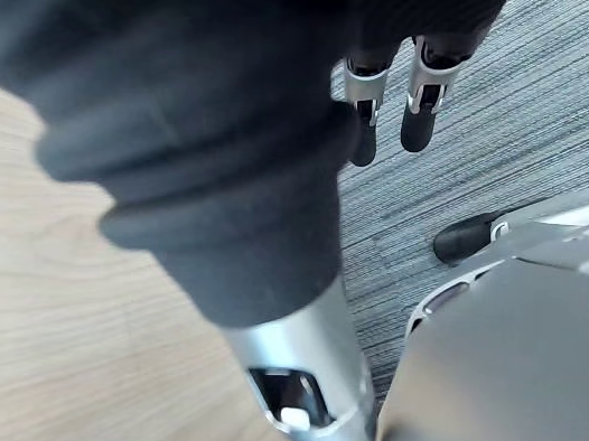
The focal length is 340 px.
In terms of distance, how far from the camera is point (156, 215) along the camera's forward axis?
0.166ft

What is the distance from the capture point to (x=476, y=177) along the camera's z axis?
55.3 cm

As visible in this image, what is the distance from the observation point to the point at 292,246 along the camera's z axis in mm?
57

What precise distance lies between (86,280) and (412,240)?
1.647 feet

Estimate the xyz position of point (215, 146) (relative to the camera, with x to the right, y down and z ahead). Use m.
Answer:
(-0.011, -0.010, 0.048)

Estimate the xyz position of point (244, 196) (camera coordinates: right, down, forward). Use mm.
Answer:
(-7, -4, 50)

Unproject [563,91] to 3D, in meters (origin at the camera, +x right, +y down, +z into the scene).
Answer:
(0.413, -0.199, 0.516)

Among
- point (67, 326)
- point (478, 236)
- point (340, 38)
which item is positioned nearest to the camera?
point (340, 38)

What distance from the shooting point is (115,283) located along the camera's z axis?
224mm

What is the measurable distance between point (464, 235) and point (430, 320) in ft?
1.395

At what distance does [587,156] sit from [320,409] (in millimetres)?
622

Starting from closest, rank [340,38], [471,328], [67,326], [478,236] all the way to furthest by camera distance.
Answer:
1. [340,38]
2. [471,328]
3. [67,326]
4. [478,236]

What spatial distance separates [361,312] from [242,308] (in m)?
0.586

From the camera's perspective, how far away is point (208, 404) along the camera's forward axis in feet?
0.817

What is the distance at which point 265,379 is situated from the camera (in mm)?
72

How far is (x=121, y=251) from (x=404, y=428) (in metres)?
0.207

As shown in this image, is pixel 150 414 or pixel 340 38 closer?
pixel 340 38

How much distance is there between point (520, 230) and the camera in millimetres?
279

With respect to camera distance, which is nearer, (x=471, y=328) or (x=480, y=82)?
(x=471, y=328)

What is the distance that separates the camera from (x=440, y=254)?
549 millimetres

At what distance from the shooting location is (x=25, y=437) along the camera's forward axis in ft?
0.493

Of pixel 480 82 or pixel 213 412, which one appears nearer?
pixel 213 412

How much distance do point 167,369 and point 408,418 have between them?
17.7 cm
